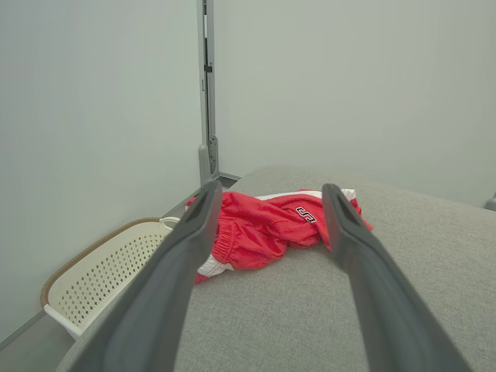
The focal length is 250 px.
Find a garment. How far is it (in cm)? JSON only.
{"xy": [272, 222], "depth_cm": 29.5}
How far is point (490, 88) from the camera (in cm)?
63.4
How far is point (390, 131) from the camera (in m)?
0.769
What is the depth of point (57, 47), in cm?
41.6
